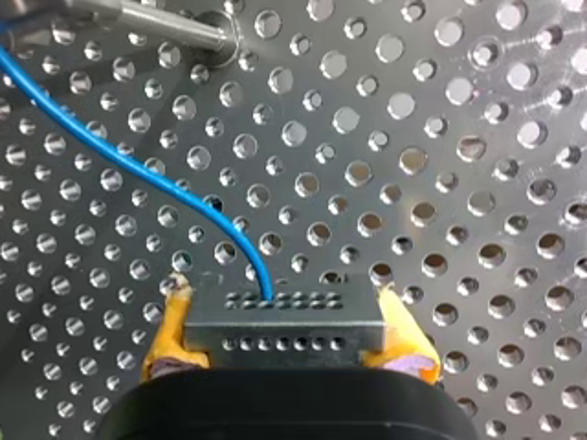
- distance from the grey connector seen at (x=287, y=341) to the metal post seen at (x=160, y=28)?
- Somewhere around 3.8in.
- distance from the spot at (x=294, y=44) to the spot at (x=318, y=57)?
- Somewhere around 0.4in.
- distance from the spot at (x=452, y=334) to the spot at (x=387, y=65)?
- Somewhere around 4.1in.
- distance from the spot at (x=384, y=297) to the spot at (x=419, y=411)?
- Somewhere around 1.9in.
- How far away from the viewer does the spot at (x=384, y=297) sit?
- I'd estimate 5.0in.
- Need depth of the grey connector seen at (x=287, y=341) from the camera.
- The grey connector seen at (x=287, y=341) sits about 4.3in away.
